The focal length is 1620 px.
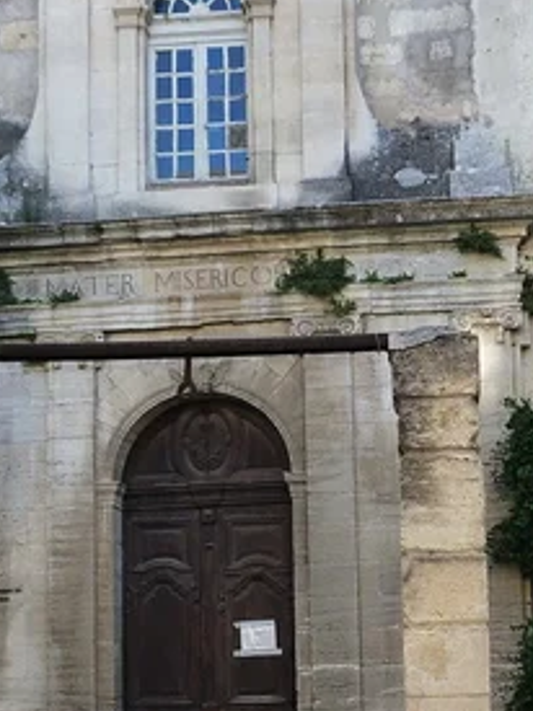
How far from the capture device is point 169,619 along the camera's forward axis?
1365cm

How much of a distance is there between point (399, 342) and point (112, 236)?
7.39 metres

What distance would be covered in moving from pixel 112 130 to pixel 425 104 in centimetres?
275

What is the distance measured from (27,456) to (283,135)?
3.52 m

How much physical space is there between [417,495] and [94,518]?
7.34 m

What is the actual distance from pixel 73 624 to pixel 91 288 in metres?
2.85

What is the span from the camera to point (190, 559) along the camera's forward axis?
13.7m

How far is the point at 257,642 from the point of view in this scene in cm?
1348

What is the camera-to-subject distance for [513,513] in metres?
13.0

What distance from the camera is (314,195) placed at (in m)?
14.0

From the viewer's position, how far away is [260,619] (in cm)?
1353

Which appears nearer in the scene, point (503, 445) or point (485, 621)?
point (485, 621)

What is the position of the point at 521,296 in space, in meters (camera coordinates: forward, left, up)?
(13.56, -2.14, 0.50)

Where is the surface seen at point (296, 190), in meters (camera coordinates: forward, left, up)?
(14.06, -0.26, 1.42)

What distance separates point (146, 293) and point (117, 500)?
1768mm

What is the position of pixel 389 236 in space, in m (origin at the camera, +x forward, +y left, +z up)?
(13.59, -1.03, 0.99)

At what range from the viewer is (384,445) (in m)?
13.3

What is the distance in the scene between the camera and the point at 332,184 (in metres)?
14.0

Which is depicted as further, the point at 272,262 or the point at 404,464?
the point at 272,262

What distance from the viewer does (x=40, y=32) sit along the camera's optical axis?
14.8m

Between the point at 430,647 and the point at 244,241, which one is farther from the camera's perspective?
the point at 244,241
